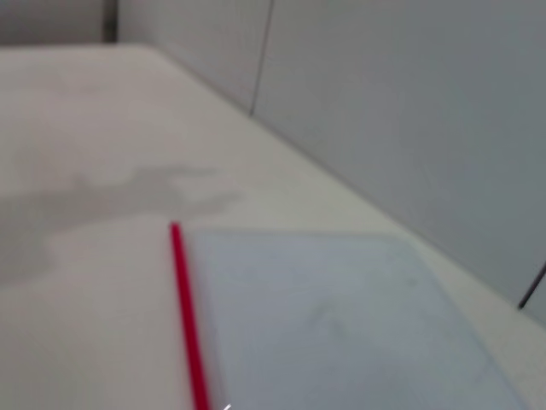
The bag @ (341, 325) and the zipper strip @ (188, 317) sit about 11.6 centimeters from each other.
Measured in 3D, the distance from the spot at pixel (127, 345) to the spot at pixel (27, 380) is 6.1 centimeters.
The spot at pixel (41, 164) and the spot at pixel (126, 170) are 7.6 centimeters apart.
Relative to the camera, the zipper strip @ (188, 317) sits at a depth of 36.9 centimeters.
